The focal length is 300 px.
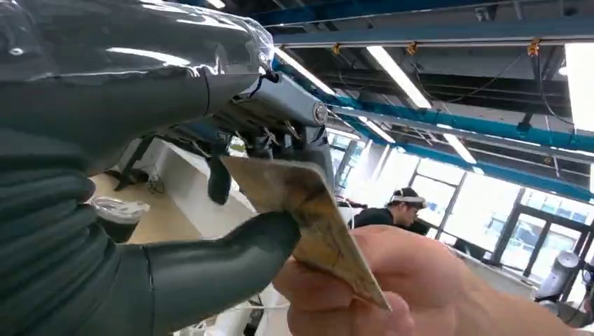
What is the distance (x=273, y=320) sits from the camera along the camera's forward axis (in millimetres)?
470

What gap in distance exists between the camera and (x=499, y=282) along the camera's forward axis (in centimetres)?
211.6

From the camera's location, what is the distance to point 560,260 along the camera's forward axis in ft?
4.652
